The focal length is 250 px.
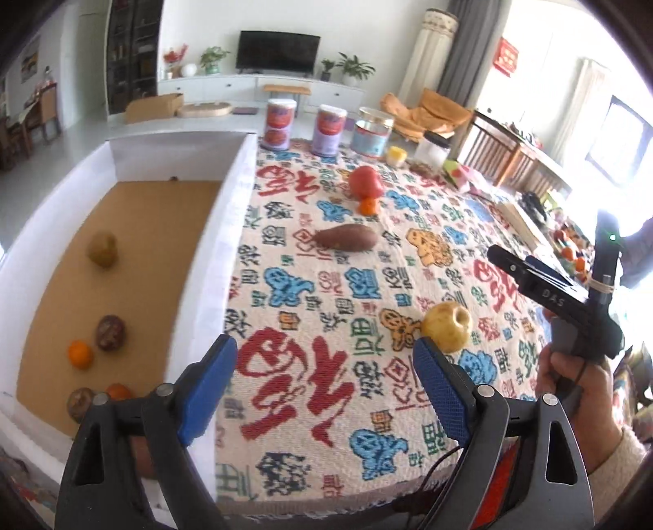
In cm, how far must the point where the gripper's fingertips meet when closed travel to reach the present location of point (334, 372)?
13.8

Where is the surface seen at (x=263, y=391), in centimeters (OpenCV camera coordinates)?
(-5.8, 11.7, 21.9)

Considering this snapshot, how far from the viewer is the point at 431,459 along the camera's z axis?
0.193 m

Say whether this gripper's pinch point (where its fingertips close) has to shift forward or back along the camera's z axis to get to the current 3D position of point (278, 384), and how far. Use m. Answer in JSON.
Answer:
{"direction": "forward", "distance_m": 0.096}

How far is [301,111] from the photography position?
2.403 meters

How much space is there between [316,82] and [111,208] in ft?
8.768

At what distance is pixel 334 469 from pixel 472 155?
105.57 inches

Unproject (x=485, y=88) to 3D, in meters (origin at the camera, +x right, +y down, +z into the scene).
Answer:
(1.636, -1.834, 1.638)

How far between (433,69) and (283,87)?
1650 mm

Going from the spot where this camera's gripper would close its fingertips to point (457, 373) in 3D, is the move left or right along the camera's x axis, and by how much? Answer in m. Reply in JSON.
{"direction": "right", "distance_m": 0.053}

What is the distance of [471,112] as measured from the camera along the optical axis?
1.773 meters

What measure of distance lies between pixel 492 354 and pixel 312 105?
112.82 inches

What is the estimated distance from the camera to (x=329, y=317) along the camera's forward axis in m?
0.289

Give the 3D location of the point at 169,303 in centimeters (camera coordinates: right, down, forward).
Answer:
(-17.3, 3.8, 24.6)

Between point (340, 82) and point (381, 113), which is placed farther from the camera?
point (340, 82)

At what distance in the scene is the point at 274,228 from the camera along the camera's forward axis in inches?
14.38

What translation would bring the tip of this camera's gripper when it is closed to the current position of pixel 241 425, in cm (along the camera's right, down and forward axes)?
(-7.5, 10.9, 6.2)

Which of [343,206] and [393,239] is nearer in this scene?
[393,239]

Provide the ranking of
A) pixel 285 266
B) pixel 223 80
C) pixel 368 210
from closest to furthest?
pixel 285 266
pixel 368 210
pixel 223 80

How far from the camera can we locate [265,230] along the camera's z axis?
1.176 feet

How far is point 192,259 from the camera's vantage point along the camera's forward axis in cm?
29.1

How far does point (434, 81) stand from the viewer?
2.009 m

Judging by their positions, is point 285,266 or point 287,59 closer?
point 285,266

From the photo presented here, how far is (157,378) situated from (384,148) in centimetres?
64.6

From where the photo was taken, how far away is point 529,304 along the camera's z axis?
38.2 cm

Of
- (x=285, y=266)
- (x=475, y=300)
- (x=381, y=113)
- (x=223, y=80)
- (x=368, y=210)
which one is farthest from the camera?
(x=223, y=80)

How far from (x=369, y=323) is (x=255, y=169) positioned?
13.09 inches
